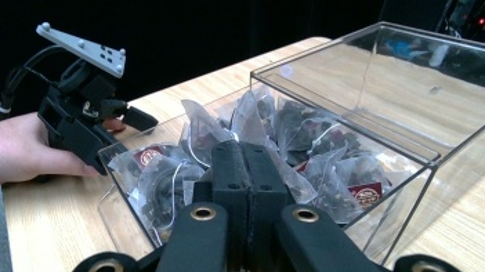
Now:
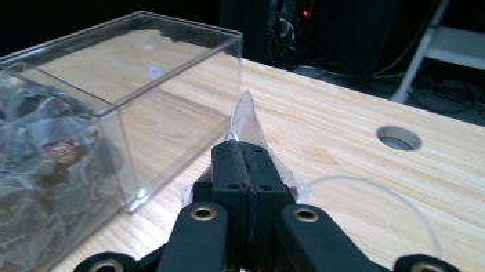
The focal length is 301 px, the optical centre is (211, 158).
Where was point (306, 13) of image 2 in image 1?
[482, 20]
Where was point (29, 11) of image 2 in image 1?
[188, 7]
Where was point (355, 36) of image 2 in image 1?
out of view
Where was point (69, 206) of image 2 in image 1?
hidden
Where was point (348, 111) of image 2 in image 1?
out of view
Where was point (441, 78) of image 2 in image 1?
out of view
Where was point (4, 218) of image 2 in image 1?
hidden
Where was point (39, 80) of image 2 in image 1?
[314, 101]
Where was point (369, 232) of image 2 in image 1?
out of view
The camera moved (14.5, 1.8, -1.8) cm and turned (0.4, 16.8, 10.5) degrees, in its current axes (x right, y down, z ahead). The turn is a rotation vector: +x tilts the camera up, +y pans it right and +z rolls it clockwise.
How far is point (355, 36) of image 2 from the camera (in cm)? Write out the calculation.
In image 1: out of view, so can't triangulate
Estimated depth ≈ 154.9 cm
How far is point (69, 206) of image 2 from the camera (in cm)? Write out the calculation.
In image 1: hidden, so can't triangulate
Estimated depth ≈ 22.8 cm
